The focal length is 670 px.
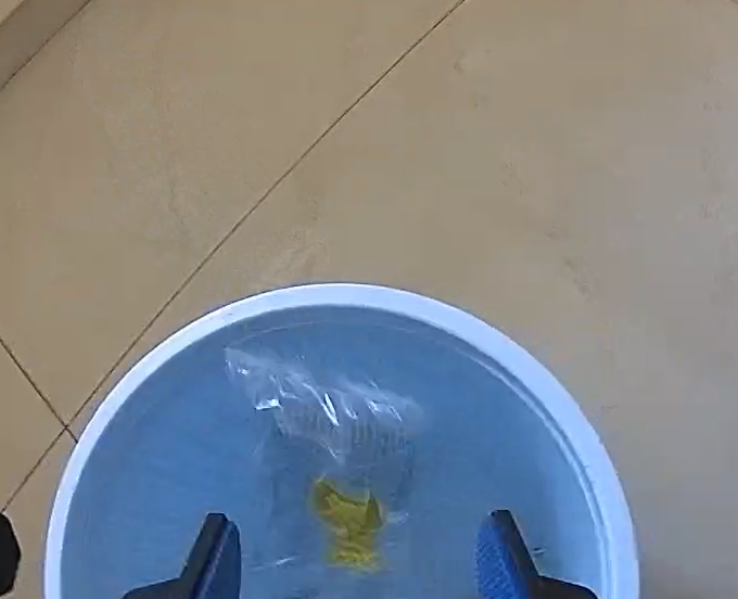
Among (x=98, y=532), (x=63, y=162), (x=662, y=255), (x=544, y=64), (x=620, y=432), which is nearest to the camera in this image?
(x=98, y=532)

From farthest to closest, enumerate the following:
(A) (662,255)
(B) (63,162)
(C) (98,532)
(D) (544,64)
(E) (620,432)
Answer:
(B) (63,162)
(D) (544,64)
(A) (662,255)
(E) (620,432)
(C) (98,532)

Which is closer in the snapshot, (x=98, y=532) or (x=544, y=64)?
(x=98, y=532)

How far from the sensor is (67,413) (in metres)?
0.583

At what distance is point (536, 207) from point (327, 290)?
0.337 meters

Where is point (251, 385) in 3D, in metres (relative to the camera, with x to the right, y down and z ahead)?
(-0.056, 0.041, 0.314)

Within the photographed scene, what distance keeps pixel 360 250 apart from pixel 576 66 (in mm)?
283

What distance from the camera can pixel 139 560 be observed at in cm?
30.3

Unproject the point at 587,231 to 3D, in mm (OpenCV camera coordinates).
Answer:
(183, -59, 542)

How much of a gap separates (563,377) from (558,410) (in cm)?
27.7

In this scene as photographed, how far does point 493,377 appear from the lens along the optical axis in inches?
10.17

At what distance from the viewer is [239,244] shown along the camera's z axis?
1.999 feet

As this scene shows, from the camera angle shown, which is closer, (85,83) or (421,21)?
(421,21)

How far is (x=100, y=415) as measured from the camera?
0.277 meters

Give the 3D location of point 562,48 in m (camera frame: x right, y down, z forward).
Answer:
(0.193, -0.255, 0.622)

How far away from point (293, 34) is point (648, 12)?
38.4 cm

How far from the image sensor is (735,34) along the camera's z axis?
591 millimetres

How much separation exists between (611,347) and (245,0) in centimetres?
57.5

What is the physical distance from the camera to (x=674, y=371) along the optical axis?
1.583ft

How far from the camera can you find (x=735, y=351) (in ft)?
1.565

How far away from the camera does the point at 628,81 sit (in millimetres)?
591

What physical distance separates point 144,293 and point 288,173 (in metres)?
0.177
